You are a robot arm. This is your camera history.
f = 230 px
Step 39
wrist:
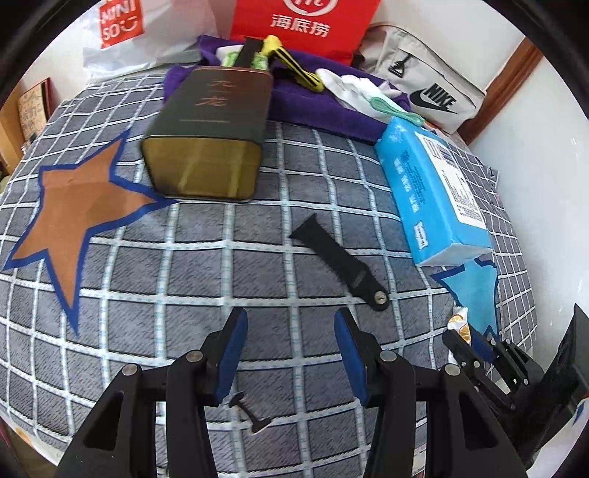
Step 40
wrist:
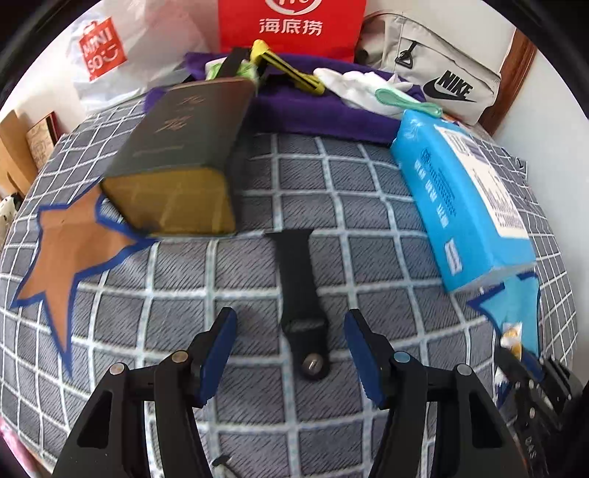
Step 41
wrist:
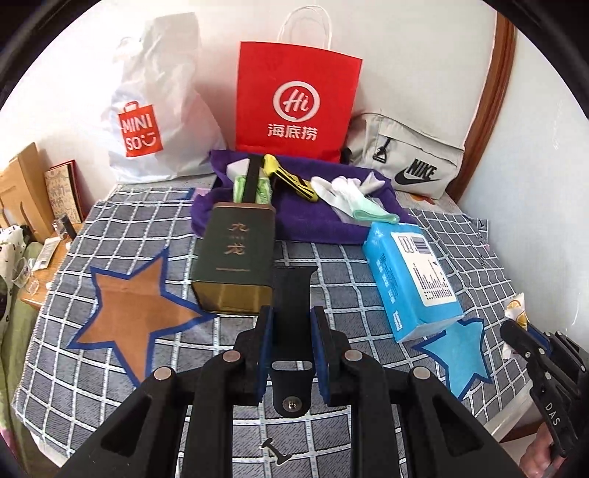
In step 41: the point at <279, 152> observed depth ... 43.3 cm.
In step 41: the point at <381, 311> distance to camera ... 26.7 cm.
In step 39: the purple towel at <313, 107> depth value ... 19.9 cm.
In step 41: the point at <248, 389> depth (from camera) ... 6.6 cm.
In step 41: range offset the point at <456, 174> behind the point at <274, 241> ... 23.5 cm.
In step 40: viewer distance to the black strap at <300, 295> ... 13.0 cm.
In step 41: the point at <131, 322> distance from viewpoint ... 20.2 cm.
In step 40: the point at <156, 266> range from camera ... 12.8 cm.
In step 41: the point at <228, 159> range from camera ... 40.0 cm.
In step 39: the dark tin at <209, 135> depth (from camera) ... 10.7 cm.
